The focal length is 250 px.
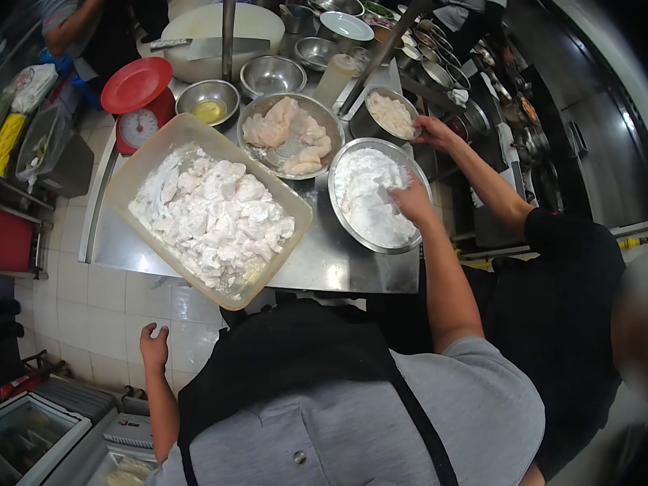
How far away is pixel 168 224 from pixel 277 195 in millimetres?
234

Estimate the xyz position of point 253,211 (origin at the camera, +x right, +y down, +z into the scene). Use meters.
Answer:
(-0.133, -0.060, 0.456)

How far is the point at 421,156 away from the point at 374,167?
1096mm

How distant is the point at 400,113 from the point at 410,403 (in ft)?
2.148

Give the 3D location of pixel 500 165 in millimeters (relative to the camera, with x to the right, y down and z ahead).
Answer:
(1039, -458, 1137)

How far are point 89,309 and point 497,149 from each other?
2.645 metres

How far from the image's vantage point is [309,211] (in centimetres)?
45.1

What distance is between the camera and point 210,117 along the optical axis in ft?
1.672

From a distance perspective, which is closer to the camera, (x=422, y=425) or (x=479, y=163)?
(x=422, y=425)

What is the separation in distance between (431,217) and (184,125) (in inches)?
20.55

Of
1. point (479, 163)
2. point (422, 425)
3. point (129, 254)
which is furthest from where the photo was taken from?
point (479, 163)

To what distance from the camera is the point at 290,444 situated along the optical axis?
0.154 metres

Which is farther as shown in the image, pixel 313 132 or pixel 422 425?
pixel 313 132

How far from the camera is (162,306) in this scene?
1.098m

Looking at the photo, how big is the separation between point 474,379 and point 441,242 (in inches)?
10.48

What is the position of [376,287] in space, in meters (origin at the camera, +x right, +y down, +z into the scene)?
(0.126, 0.105, 0.584)

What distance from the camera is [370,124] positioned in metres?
0.569

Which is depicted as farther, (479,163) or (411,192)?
(479,163)

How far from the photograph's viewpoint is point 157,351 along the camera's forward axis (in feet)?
1.320

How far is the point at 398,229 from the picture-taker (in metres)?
0.548

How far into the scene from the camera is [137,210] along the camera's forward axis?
0.424 metres

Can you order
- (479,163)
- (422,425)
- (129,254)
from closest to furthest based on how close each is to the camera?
(422,425) < (129,254) < (479,163)

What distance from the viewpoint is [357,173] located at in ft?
1.819
